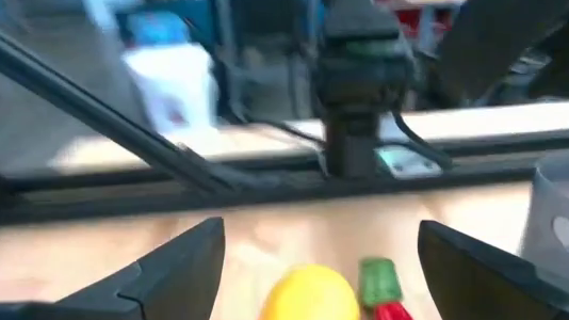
> Which is closest to the camera between pixel (x=202, y=140) and pixel (x=497, y=62)?
pixel (x=497, y=62)
> What's the camera's distance to pixel (x=351, y=166), in mm? No need to be exact. Leave out the unit.
331
> Straight-line distance, pixel (x=52, y=204) to pixel (x=279, y=267), in mm? No need to be exact. Leave out the unit.
244
> Guess how far pixel (x=279, y=267) is from the lens. I need it in mm. No need to be exact. Leave out the unit.
269
> how far between pixel (x=363, y=301) and pixel (x=202, y=140)
I need it in mm. No need to be exact. Leave out the unit.
325
> Tell me the distance from the camera to pixel (x=277, y=319). I need it in mm. No need to be exact. Leave out the unit.
169
> Is pixel (x=52, y=204) located more distant from the camera compared to pixel (x=363, y=301)?
yes
> Compute the norm of the vector from pixel (x=277, y=319) to pixel (x=351, y=166). I need it in mm. No need to be exact. Leave out the unit.
190
